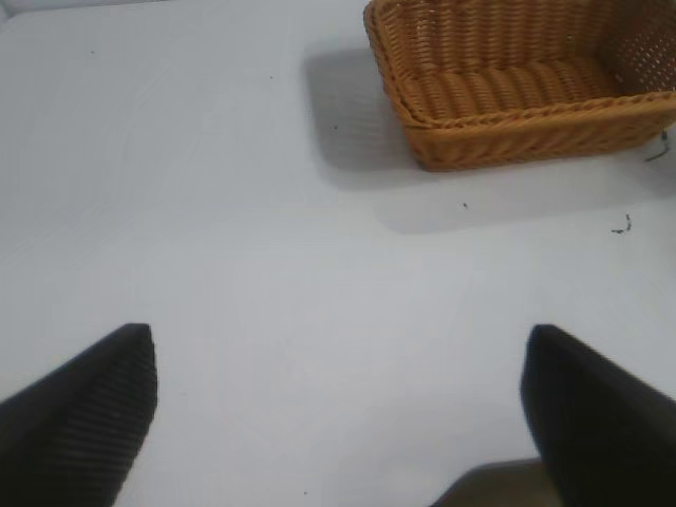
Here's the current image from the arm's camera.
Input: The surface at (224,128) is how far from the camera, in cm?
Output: 48.1 cm
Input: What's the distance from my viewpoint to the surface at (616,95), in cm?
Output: 49.5 cm
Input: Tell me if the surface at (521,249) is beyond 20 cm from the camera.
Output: yes
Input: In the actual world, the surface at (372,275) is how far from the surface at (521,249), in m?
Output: 0.112 m
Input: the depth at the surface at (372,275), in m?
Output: 0.388 m
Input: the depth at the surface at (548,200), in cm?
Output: 42.9 cm
